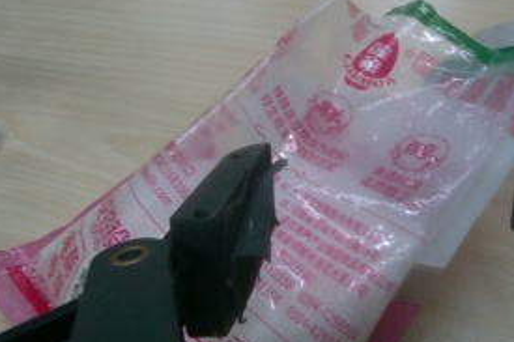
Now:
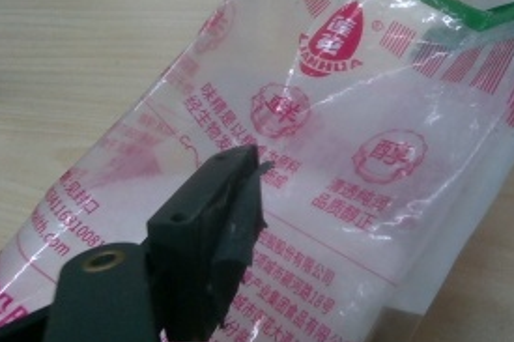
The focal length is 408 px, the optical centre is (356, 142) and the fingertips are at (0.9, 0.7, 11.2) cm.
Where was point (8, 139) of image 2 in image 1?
[60, 122]
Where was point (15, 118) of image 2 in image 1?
[66, 105]
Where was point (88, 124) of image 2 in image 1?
[134, 115]
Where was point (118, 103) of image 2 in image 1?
[163, 99]
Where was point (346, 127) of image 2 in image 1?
[383, 129]
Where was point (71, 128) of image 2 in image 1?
[118, 117]
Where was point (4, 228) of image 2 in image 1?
[63, 198]
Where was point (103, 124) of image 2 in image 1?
[149, 115]
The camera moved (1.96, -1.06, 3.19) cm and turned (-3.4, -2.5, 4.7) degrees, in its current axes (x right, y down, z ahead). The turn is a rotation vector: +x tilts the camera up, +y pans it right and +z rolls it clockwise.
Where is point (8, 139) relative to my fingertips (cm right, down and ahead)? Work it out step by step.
Same point in image 1: (60, 122)
Lens distortion: small
Without the rotation = (60, 122) rotated by (3.4, 2.5, -4.7) degrees = (84, 122)
Shift in x = 84 - 8 = 76 px
Pixels from centre = 84 - 356 = -272 px
Depth = (focal length * move right - pixels from centre * move ahead) / shift = (408 * 1.96 - (-272) * 3.19) / 76 = (799.68 - (-867.68)) / 76 = 1667.36 / 76 = 21.9 cm
Right of the camera: about -18.9 cm
Down from the camera: about -0.2 cm
From the fingertips = (right, down, depth) - fingertips = (-18.9, -0.2, 21.9) - (0.9, 0.7, 11.2) = (-19.8, -0.9, 10.7) cm
Between the fingers? no
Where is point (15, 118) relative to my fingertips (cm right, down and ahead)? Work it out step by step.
Same point in image 1: (66, 105)
Lens distortion: small
Without the rotation = (66, 105) rotated by (3.4, 2.5, -4.7) degrees = (88, 105)
Shift in x = 88 - 15 = 73 px
Pixels from centre = 88 - 356 = -268 px
Depth = (focal length * move right - pixels from centre * move ahead) / shift = (408 * 1.96 - (-268) * 3.19) / 73 = (799.68 - (-854.92)) / 73 = 1654.6 / 73 = 22.7 cm
Right of the camera: about -19.2 cm
Down from the camera: about -1.3 cm
From the fingertips = (right, down, depth) - fingertips = (-19.2, -1.3, 22.7) - (0.9, 0.7, 11.2) = (-20.1, -2.0, 11.5) cm
Between the fingers? no
